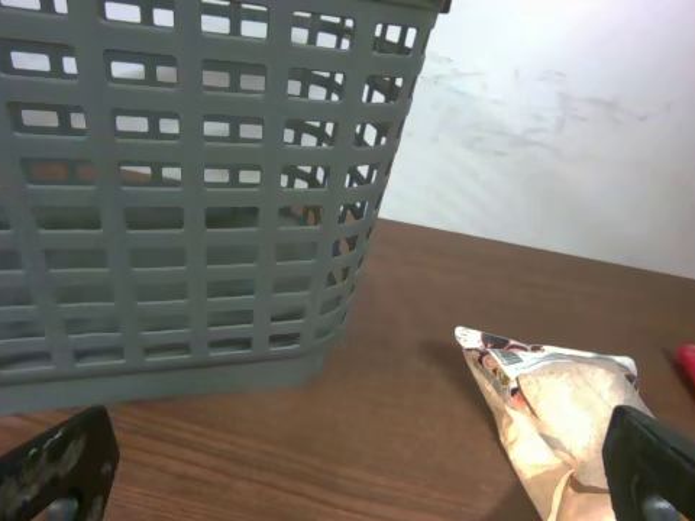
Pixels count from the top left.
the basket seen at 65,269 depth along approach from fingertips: 13.0cm
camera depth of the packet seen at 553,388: 31.7cm
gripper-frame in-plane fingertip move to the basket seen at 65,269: 14.6cm left, 2.7cm down
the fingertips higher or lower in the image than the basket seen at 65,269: lower
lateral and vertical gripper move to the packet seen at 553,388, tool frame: 12.7cm right, 14.0cm down
